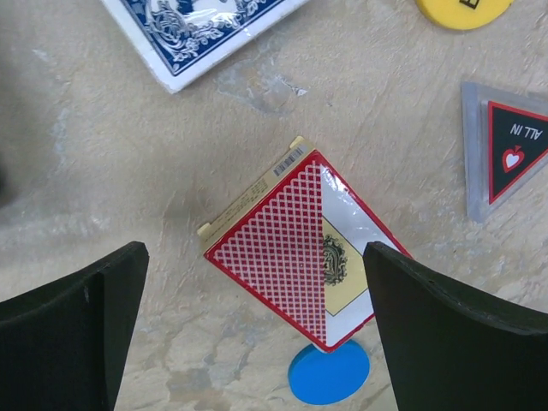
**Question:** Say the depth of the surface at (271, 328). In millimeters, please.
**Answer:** Approximately 205 mm.

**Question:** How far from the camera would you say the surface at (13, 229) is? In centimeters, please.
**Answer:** Approximately 15.4 cm.

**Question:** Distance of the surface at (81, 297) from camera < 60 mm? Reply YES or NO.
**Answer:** NO.

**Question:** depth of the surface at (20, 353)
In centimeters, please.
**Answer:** Approximately 6.8 cm.

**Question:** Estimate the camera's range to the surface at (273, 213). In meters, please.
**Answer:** Approximately 0.154 m.

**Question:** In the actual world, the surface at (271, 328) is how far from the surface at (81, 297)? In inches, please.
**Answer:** Approximately 5.1 in.

